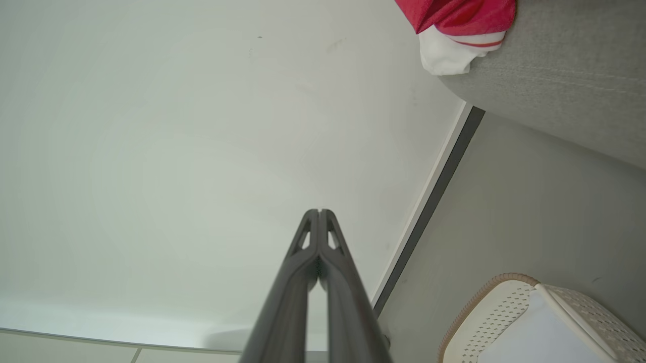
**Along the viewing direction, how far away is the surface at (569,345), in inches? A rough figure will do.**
About 14 inches

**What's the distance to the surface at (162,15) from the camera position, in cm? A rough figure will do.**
About 48 centimetres

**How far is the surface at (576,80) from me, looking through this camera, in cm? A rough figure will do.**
About 16 centimetres

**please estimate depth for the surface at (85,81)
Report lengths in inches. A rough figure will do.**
About 21 inches

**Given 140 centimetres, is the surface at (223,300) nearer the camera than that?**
Yes

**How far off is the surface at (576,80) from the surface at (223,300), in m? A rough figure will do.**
About 1.07 metres

